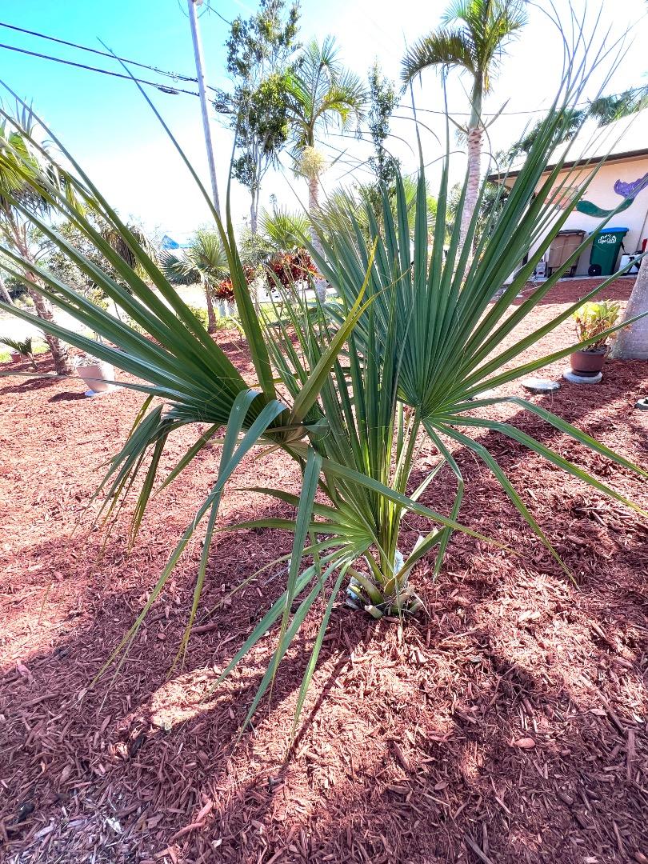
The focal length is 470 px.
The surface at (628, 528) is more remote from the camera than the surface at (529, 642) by 0.3 m.
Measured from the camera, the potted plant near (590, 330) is 3.6 m away.
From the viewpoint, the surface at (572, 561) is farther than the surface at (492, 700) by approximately 0.4 m.
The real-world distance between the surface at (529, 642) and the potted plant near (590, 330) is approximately 2.7 m.
